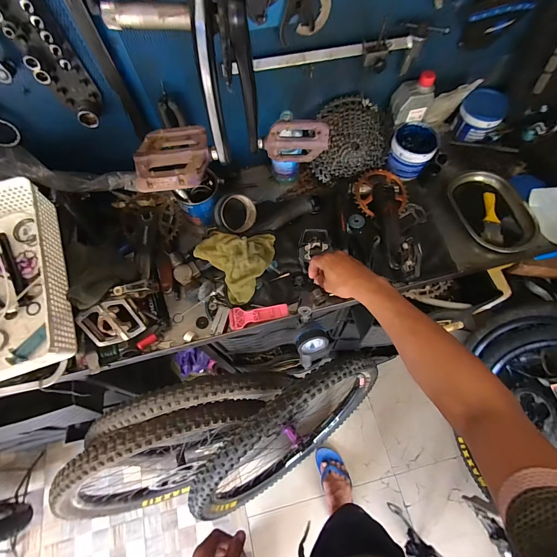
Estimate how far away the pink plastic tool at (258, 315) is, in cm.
62.6
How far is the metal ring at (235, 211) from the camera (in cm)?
68.9
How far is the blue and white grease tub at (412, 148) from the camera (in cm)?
74.7
